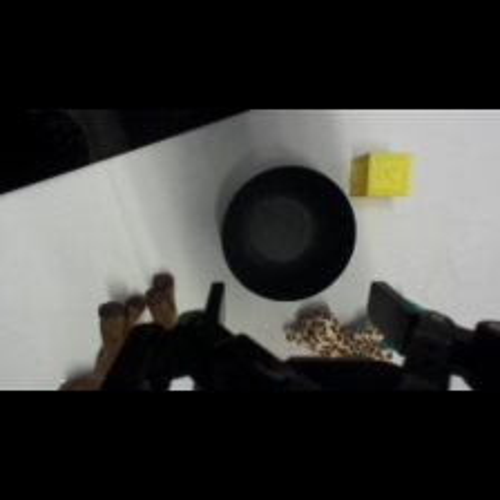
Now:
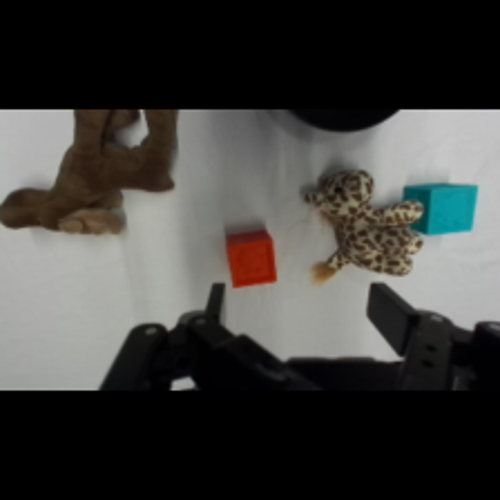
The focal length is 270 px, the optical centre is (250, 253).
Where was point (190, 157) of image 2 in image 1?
hidden
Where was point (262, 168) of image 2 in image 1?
[248, 317]
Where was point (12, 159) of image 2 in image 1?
[56, 354]
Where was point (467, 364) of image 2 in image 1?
on the gripper
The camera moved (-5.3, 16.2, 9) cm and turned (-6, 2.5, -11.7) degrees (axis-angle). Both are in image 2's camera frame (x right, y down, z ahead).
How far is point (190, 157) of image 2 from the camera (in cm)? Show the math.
Same point in image 1: hidden, so can't triangulate
Depth by eye ≈ 34.0 cm
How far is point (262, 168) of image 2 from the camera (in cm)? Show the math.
Same point in image 1: (248, 317)
Lens distortion: small
Corrected for the turn = (248, 317) rotated by (6, -2.5, 11.7) degrees = (227, 285)
Parallax in y = 285 - 168 = 117 px
Pixels from centre = 285 - 253 = 32 px
Depth = (focal length * move down - pixels from centre * move ahead) / parallax = (270 * 16.2 - 32 * 9) / 117 = (4374 - 288) / 117 = 4086 / 117 = 34.9 cm
